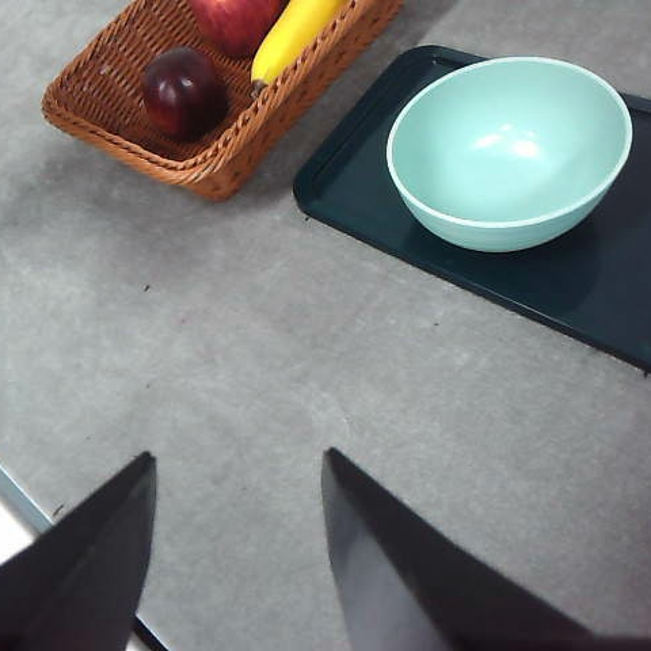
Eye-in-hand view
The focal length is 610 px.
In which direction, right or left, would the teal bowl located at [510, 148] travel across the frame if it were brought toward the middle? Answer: left
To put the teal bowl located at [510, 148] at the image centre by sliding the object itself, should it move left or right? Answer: left
